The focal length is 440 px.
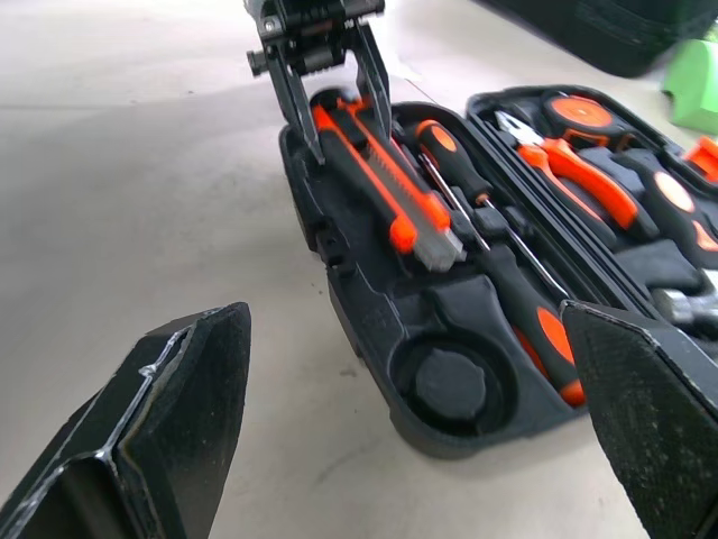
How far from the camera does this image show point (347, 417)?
0.205m

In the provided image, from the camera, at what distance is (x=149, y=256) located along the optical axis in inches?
9.99

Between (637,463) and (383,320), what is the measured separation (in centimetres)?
14.6

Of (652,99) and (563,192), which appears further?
(652,99)

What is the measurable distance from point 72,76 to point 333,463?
38.1 cm

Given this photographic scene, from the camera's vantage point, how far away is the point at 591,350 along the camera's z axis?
0.293ft

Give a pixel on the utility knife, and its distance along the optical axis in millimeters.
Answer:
(379,180), 247 millimeters

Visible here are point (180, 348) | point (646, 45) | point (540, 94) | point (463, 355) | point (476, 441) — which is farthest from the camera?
point (646, 45)

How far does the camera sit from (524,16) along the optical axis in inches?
19.25

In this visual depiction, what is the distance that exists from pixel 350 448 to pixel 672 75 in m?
0.463

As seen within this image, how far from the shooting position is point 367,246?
0.256 meters

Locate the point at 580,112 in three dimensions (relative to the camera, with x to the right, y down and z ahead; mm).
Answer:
(172, -121, 337)

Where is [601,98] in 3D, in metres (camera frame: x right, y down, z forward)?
(0.198, -0.139, 0.355)

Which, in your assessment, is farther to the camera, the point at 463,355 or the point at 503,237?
the point at 503,237

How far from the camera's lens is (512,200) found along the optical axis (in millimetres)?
285

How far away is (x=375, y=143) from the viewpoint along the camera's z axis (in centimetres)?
25.3

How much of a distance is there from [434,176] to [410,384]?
5.84 inches

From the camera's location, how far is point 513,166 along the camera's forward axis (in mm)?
296
